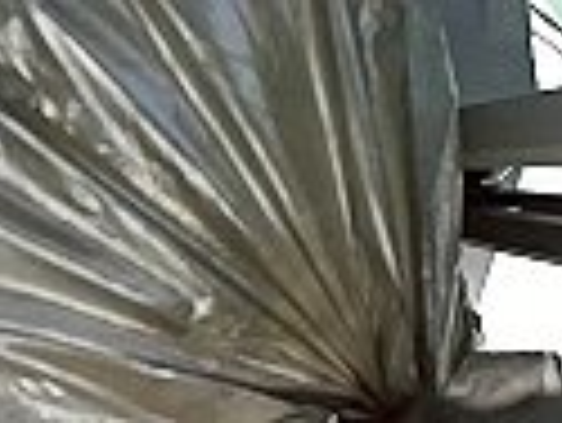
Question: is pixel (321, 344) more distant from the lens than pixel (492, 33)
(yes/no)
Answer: No

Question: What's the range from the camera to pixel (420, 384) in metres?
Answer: 0.128 metres

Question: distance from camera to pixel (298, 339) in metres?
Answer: 0.128 metres

